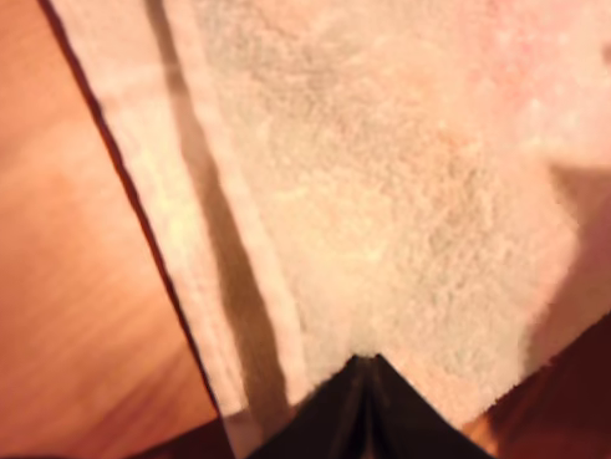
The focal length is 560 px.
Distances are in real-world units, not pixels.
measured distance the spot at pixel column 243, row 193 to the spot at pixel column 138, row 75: 0.030 meters
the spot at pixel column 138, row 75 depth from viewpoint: 0.113 meters
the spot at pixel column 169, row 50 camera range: 0.116 meters
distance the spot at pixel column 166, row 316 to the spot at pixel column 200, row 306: 0.007 meters
